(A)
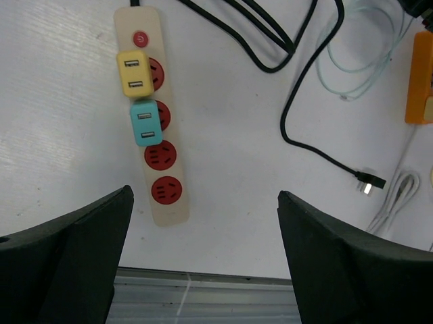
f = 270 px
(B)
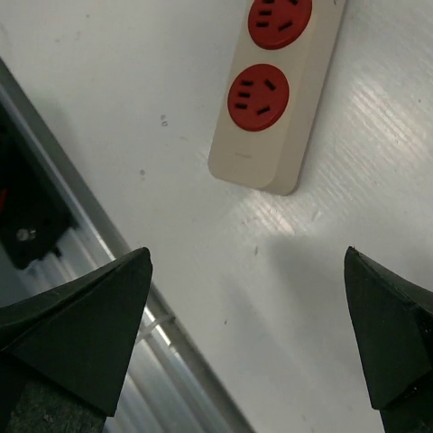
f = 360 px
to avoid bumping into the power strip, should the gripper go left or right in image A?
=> right
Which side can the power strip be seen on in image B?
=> right
